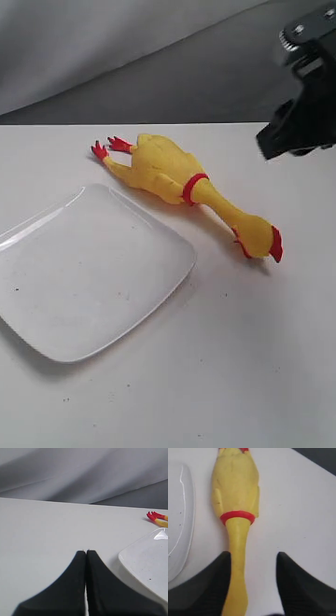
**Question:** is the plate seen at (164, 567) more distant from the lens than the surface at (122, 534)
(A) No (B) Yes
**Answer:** (A) No

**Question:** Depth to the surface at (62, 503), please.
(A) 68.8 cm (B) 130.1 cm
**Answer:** (A) 68.8 cm

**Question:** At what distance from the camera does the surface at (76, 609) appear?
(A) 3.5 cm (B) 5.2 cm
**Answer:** (B) 5.2 cm

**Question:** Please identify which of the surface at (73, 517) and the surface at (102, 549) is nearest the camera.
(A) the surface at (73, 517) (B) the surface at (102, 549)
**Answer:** (B) the surface at (102, 549)

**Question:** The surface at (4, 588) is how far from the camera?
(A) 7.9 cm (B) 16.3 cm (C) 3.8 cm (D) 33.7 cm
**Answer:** (D) 33.7 cm

